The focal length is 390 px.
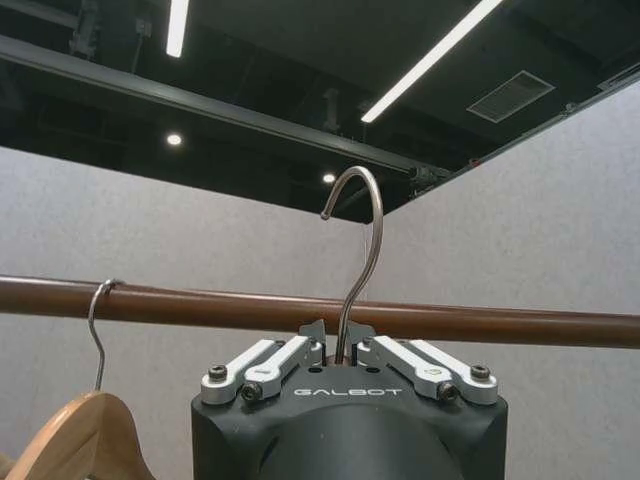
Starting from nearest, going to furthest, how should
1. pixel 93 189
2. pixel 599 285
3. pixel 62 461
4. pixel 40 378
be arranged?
pixel 62 461 < pixel 599 285 < pixel 40 378 < pixel 93 189

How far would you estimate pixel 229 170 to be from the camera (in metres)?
3.37

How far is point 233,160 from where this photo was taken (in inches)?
133.26

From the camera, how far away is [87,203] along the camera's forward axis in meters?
0.88

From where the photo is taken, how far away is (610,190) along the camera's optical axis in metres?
0.66

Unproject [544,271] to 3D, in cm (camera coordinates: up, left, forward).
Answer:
(-5.3, -42.6, 72.2)

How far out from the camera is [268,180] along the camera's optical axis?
3552mm

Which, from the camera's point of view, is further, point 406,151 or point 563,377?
point 406,151

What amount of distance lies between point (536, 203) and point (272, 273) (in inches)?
24.85

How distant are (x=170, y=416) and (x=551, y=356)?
2.517ft

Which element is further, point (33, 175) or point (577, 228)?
point (33, 175)

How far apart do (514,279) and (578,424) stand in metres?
0.27

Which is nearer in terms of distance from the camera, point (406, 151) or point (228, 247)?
point (228, 247)

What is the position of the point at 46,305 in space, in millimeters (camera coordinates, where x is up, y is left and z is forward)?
(-35, 152, 219)

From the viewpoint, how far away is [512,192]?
32.17 inches

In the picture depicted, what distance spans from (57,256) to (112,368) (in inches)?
10.57

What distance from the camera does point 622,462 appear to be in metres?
0.56

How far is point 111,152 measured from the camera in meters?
3.10

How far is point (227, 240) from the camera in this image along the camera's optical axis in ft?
3.28

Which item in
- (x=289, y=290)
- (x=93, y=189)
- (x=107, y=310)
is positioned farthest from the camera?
(x=289, y=290)

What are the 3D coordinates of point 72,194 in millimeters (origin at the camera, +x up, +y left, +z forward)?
(109, 546, 873)

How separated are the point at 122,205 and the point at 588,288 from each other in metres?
0.96

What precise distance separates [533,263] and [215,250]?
706mm
